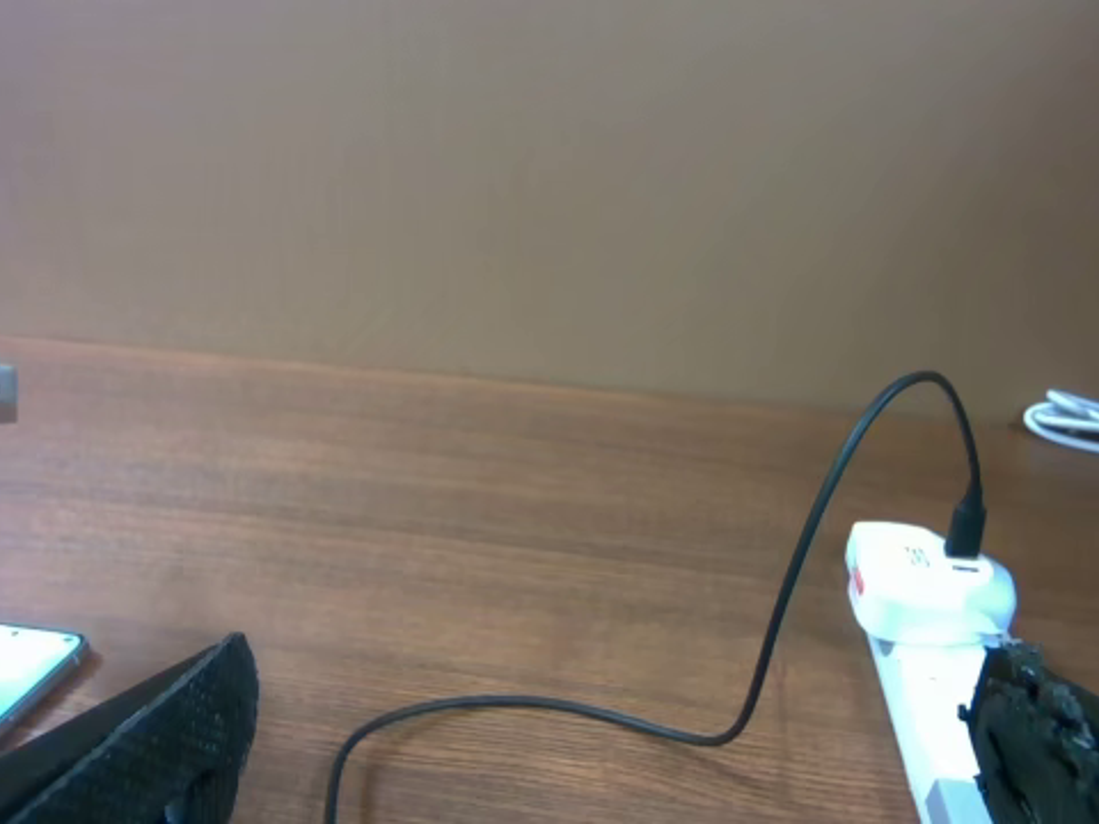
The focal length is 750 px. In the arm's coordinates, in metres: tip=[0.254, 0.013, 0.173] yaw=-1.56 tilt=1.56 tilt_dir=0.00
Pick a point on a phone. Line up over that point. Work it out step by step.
Phone: pixel (19, 660)
Going straight down, the gripper lands: below the picture
Error right in the picture: about -0.244 m
Error up in the picture: about 0.169 m
Picture right, in the arm's axes = (cos(yaw), sin(yaw)) = (cos(-1.56), sin(-1.56)) = (0.011, -1.000)
Picture up, in the arm's axes = (-sin(yaw), cos(yaw)) = (1.000, 0.011)
Move = error right * picture right + error up * picture up = -0.244 * (0.011, -1.000) + 0.169 * (1.000, 0.011) = (0.166, 0.246) m
New position = tip + move = (0.254, 0.013) + (0.166, 0.246) = (0.420, 0.259) m
Length of the move = sqrt(0.166^2 + 0.246^2) = 0.297 m
Lined up before moving (within 0.02 m)? 0.297 >= 0.02, so no
